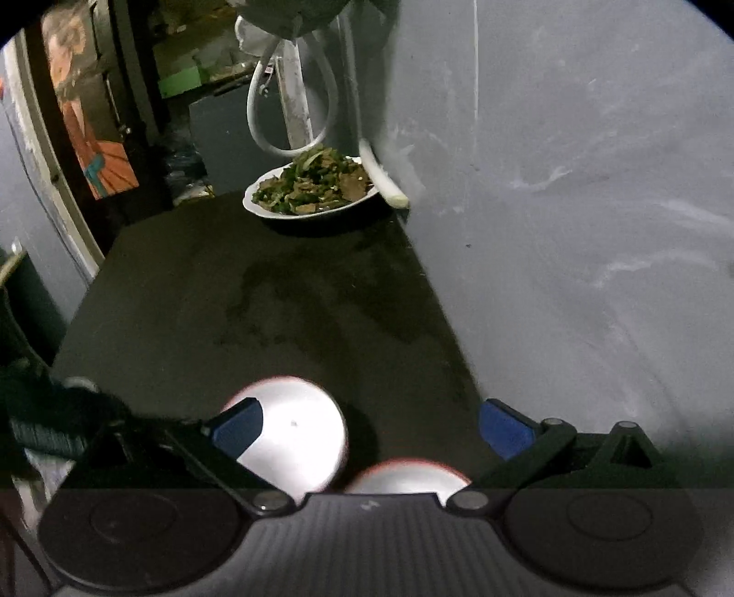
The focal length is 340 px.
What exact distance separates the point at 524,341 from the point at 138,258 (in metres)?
0.527

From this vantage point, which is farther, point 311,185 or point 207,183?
point 207,183

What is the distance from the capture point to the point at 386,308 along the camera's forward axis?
31.8cm

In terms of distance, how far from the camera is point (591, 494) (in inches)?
1.94

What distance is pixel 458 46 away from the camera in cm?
14.9

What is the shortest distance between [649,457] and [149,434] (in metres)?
0.132

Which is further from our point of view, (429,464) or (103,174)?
(103,174)

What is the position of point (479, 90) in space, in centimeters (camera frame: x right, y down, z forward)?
(5.9, -12.6, 15.0)

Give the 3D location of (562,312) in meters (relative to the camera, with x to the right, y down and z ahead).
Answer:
(0.084, -0.003, 0.134)

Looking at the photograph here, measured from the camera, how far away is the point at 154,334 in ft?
1.042

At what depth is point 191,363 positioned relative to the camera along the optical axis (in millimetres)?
288

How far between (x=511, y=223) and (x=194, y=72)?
1999mm

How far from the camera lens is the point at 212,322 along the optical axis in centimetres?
32.3

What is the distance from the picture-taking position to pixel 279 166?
1.073 meters

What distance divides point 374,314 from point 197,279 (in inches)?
9.00

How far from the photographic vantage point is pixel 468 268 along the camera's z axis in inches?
9.35

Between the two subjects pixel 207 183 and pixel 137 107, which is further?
pixel 207 183
